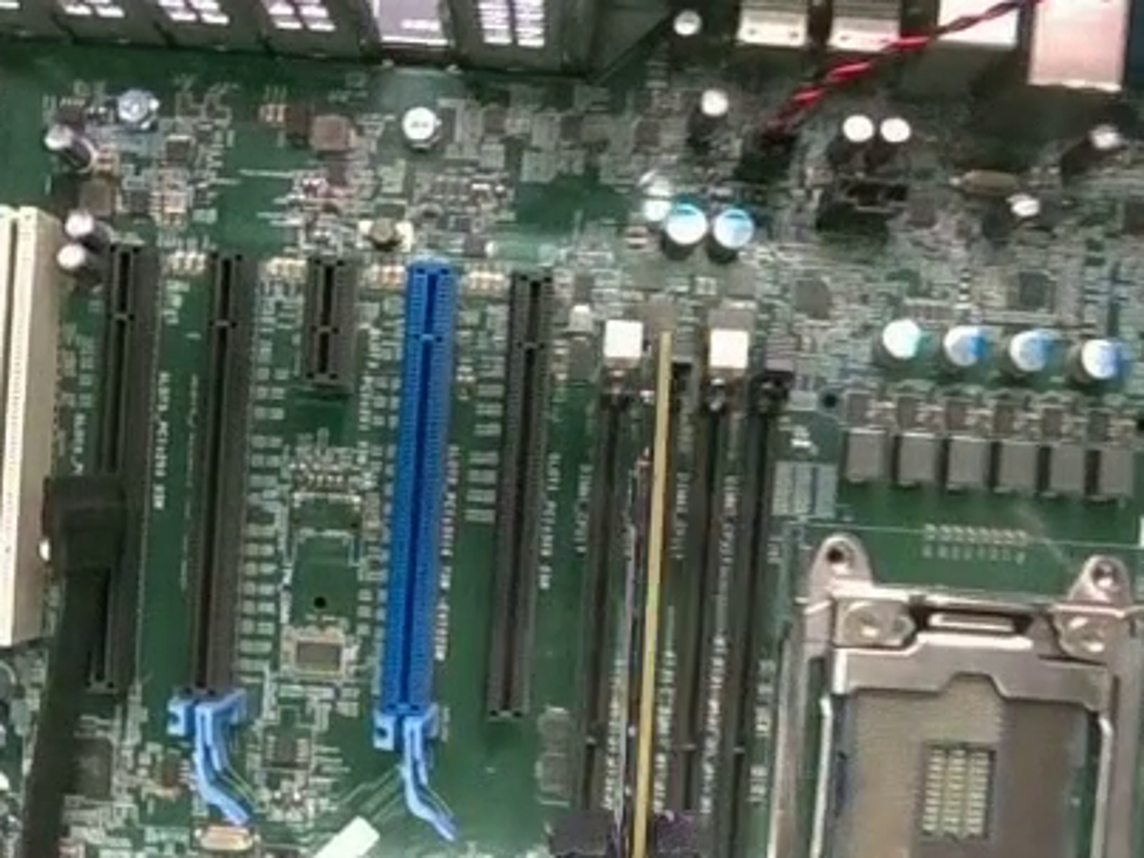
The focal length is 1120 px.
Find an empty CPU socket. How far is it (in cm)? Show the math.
Position in the image: (955, 777)
Opposite edges: (776, 741), (1137, 770)
Size in pixels = sqrt((1137 - 776)^2 + (770 - 741)^2) = 362 px
Real size ≈ 7.8 cm
Depth = focal length * real size / size in pixels = 1120 * 7.8 / 362 = 24.1 cm
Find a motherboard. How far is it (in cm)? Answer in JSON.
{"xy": [341, 607], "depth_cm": 23.4}
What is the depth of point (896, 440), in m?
0.231
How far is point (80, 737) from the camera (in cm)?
23.4
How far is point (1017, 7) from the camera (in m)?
0.205
